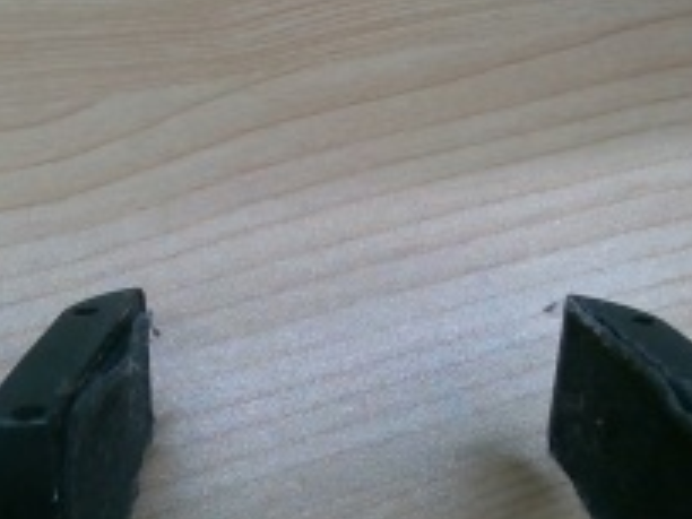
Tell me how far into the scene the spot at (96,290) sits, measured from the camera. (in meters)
0.117 m
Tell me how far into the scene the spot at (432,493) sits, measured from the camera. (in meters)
0.107 m
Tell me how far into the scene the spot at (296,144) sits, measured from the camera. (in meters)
0.142 m
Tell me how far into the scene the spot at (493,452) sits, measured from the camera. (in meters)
0.112 m
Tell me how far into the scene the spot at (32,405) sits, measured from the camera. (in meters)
0.065 m
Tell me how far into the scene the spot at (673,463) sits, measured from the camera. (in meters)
0.073 m
